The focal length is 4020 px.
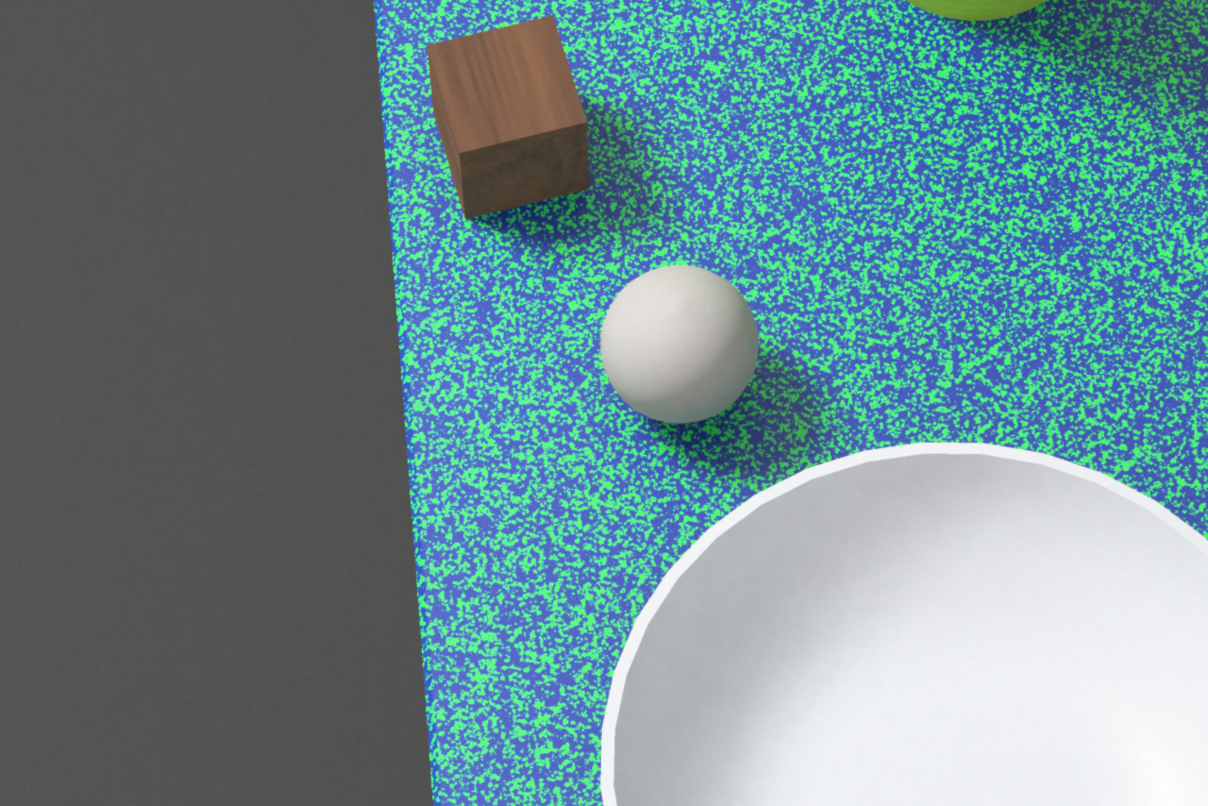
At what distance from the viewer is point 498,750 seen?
981mm

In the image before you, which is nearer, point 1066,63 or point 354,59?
point 1066,63

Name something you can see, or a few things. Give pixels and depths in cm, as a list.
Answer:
- ball (679, 344): 99.0 cm

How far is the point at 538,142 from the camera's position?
40.39 inches

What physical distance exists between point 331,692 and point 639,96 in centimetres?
69.2

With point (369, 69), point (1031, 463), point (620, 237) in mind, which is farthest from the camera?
point (369, 69)

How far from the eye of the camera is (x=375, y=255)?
1.814 metres

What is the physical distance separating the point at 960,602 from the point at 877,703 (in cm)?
3.3

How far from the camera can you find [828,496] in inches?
38.43

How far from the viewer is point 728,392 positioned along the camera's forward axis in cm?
99.9

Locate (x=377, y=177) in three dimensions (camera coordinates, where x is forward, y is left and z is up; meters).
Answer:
(1.833, 0.103, 0.103)

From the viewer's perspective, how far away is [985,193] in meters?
1.052

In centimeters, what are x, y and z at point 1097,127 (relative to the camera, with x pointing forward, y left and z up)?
(106.0, -13.0, 7.3)

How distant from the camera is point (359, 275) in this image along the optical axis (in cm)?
180.9

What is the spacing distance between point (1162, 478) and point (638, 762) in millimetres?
161

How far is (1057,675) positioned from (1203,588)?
0.144 feet

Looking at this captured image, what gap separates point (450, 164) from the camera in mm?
1052

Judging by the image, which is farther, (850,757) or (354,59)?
(354,59)
